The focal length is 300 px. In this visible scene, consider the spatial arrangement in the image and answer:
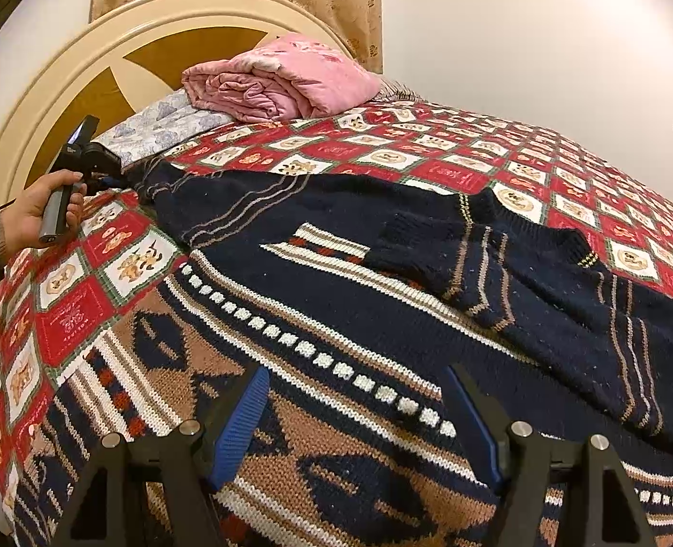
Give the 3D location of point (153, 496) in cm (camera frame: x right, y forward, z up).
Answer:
(-10.6, 10.5, -12.2)

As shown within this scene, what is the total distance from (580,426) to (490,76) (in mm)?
2056

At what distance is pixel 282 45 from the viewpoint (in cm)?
84.1

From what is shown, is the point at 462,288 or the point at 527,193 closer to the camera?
the point at 462,288

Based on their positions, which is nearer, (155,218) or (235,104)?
(155,218)

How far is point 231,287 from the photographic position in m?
0.23

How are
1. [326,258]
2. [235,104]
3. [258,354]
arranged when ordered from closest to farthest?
[258,354], [326,258], [235,104]

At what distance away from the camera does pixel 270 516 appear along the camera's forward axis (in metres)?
0.10

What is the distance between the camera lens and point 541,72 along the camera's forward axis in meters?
1.20

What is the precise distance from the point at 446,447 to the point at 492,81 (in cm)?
208.2

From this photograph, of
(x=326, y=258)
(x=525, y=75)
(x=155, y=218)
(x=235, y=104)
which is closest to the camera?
(x=326, y=258)

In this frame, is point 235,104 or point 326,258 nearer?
point 326,258

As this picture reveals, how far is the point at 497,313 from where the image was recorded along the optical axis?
7.60 inches

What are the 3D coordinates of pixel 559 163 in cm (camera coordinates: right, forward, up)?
(60.8, 60.5, 31.6)

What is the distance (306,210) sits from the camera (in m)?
0.32

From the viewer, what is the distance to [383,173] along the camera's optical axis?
0.42m

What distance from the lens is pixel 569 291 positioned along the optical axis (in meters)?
0.22

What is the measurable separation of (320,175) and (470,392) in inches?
13.93

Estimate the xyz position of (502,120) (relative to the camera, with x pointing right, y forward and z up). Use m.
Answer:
(0.724, 1.036, 0.692)

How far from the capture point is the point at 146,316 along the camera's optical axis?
0.657ft

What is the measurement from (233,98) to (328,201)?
693 mm

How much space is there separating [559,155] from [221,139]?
98.3 cm

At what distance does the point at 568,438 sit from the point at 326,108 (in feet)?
2.87
